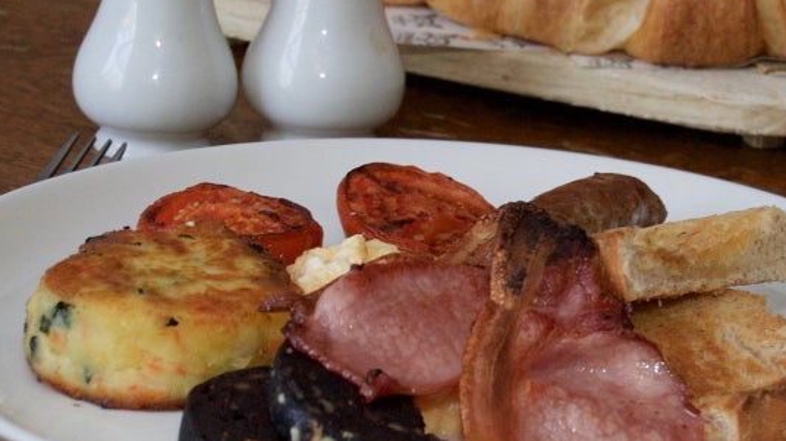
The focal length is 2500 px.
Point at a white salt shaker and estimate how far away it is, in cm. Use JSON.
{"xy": [154, 37], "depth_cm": 80.7}
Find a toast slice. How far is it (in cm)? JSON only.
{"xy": [698, 254], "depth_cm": 66.2}
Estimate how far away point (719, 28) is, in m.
0.910
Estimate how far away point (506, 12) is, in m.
0.926
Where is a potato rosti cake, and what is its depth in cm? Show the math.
Location: (154, 314)
Edges: (25, 343), (292, 286)
Apparent span = √((292 - 25)² + (343 - 286)²) = 273 px
True span ≈ 6.9 cm
Depth = focal length · true span / apparent span = 2500 · 6.9 / 273 = 63.2 cm
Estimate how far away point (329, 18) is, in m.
0.832
